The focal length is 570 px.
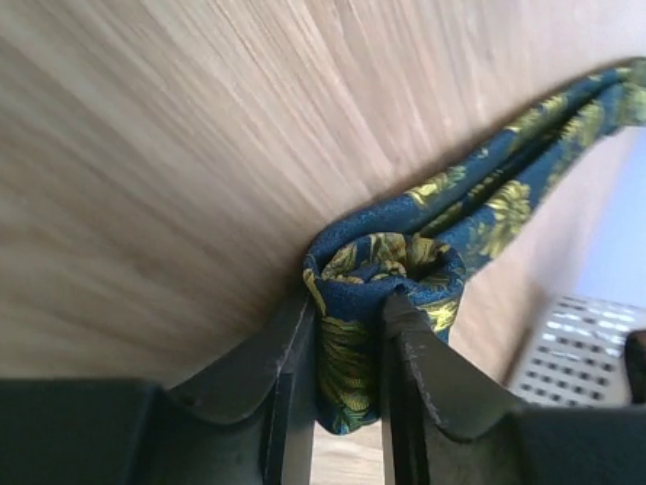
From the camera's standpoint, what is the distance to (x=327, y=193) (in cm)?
14.6

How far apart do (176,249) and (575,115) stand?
0.266 metres

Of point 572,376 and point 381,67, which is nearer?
point 381,67

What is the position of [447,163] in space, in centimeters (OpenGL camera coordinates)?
(4.6, 2.9, -20.6)

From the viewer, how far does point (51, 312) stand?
92 millimetres

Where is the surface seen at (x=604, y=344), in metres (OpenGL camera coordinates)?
(0.216, -0.079, -0.423)

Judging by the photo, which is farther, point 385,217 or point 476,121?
point 476,121

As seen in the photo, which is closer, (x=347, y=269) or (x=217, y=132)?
(x=217, y=132)

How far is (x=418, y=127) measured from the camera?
176 mm

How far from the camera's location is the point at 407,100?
0.164m

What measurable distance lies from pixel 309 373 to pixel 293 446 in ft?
0.082

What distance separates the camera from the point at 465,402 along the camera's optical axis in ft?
0.253

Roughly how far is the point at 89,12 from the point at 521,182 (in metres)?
0.195

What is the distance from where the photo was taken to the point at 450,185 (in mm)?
196

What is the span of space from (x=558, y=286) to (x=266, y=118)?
49.8 centimetres

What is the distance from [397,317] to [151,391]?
3.41 inches

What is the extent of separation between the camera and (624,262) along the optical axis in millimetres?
669

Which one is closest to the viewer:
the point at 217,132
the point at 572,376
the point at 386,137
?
the point at 217,132

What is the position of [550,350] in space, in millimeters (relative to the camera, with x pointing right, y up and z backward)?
(180, -85, -439)

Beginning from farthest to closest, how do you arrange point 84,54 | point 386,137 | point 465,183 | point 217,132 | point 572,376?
point 572,376 → point 465,183 → point 386,137 → point 217,132 → point 84,54

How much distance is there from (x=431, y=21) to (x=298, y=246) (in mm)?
76

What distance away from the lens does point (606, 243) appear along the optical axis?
27.01 inches

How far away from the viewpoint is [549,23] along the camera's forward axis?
24.8cm
